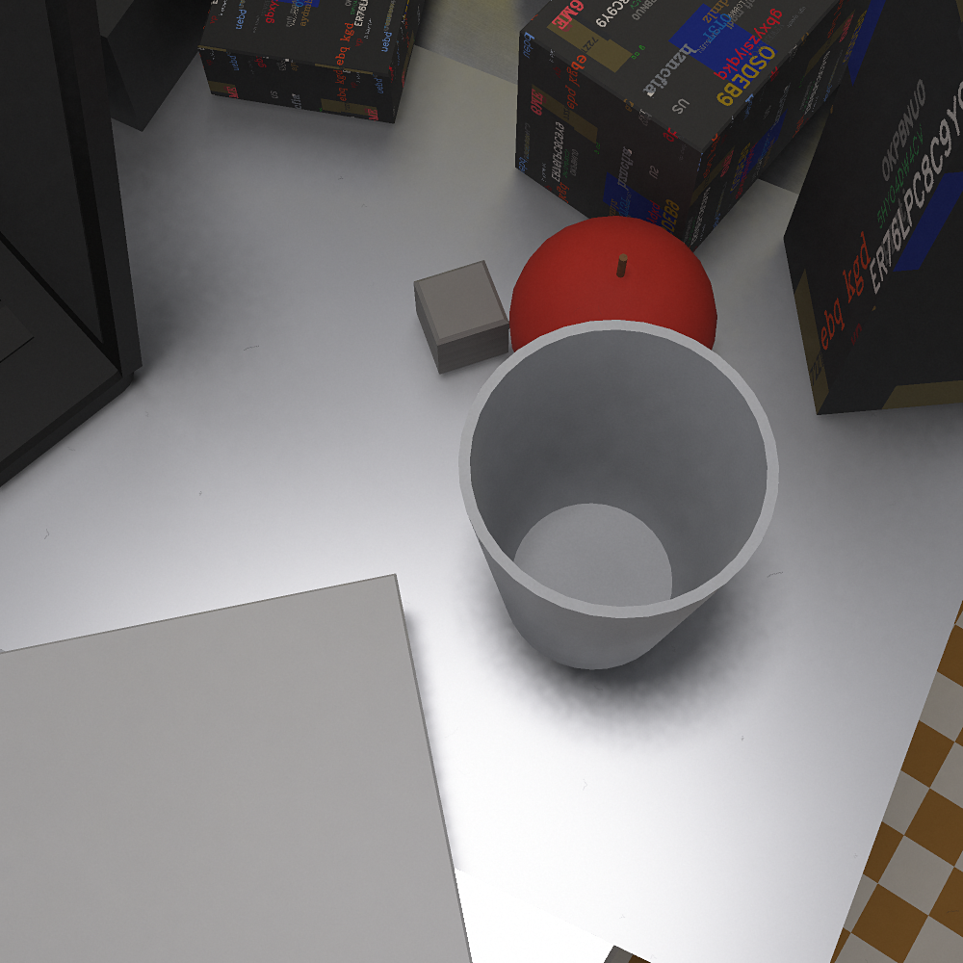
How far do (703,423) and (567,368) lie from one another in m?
0.042

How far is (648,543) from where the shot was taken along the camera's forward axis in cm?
48.0

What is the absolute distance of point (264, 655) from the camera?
16.86 inches

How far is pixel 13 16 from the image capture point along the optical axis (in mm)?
377

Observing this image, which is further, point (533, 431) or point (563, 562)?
point (563, 562)

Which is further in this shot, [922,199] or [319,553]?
[319,553]

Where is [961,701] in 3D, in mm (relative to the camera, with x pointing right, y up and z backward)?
(393, -180, -1208)

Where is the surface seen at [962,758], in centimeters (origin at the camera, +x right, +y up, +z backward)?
(38.9, -22.4, -119.1)

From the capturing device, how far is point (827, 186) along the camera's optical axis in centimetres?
46.2

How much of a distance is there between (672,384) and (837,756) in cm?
13.6

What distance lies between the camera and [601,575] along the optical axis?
476 mm

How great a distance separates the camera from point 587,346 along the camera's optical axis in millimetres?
400

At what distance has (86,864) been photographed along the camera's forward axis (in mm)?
407

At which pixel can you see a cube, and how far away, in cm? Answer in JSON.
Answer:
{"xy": [461, 317], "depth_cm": 48.6}

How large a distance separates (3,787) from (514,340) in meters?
0.204

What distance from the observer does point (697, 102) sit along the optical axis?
452 mm

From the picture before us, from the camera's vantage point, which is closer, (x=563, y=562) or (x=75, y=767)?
(x=75, y=767)

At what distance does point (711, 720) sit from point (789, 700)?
0.026 meters
